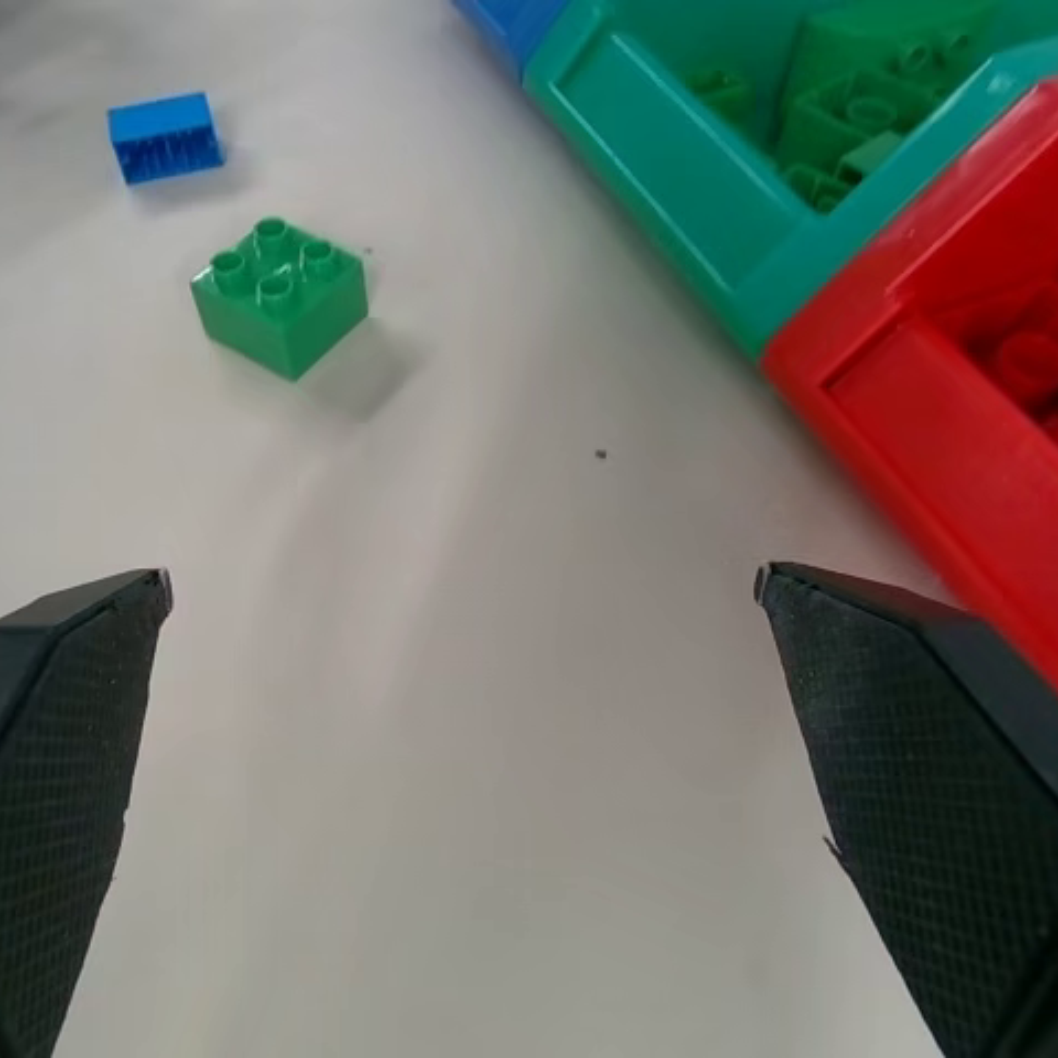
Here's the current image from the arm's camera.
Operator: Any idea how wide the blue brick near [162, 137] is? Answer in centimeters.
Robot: 3.0 cm
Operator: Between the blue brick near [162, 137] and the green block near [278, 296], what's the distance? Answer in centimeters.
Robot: 9.7 cm
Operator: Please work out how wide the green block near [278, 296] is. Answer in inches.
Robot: 1.5 in
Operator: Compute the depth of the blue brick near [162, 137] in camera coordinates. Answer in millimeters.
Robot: 269 mm
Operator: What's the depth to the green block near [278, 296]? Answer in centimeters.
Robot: 21.2 cm
